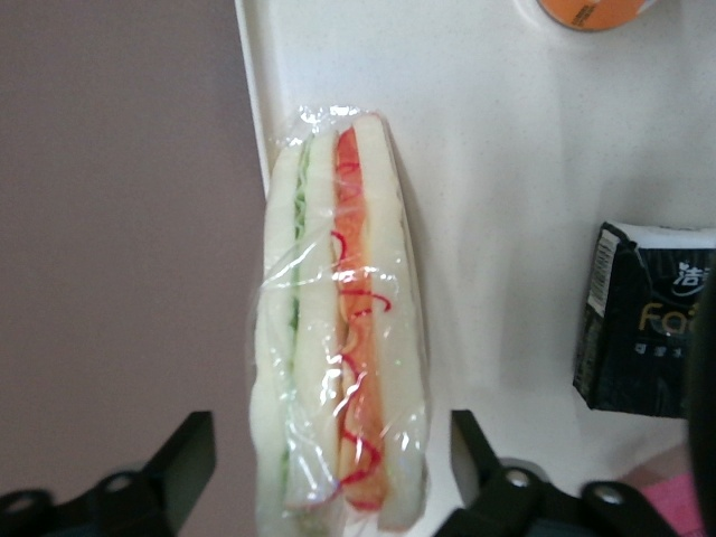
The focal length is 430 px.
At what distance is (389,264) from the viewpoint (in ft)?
0.459

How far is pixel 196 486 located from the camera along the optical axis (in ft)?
0.416

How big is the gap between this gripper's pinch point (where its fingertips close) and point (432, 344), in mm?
63

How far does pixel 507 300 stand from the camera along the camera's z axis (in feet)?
0.620

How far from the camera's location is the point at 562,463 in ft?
0.667

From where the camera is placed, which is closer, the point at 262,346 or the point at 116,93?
the point at 262,346

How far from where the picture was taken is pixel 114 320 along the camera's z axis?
0.221 m

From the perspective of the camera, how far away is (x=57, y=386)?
236 millimetres

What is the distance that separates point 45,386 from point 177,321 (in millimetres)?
94

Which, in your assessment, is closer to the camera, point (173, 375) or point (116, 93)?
point (116, 93)

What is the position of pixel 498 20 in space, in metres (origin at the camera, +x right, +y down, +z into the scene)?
(0.052, -0.096, 0.164)

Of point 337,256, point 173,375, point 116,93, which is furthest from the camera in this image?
point 173,375

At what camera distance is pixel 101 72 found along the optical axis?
0.629ft

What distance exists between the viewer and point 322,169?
0.169 m

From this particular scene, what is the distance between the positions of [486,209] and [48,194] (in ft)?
0.683

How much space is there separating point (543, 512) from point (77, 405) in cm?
24.7

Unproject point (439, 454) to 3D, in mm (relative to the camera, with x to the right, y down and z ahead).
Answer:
(38, 92, 212)

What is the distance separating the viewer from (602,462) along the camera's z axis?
7.88 inches

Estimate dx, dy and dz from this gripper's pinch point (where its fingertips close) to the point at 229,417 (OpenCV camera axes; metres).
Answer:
(-0.060, 0.025, 0.070)

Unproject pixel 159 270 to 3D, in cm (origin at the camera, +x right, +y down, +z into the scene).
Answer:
(-10.0, 0.0, 21.1)

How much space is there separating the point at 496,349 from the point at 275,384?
0.110 metres

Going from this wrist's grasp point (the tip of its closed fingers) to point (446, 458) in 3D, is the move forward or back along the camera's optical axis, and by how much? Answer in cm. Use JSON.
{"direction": "forward", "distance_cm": 5.7}

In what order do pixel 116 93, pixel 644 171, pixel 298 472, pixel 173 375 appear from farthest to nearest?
pixel 173 375
pixel 116 93
pixel 644 171
pixel 298 472

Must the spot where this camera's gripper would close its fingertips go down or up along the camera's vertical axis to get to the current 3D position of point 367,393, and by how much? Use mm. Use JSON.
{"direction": "up", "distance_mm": 18}

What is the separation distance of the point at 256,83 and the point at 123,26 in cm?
6.5

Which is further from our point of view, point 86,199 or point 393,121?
point 86,199

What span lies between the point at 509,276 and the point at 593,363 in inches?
1.84
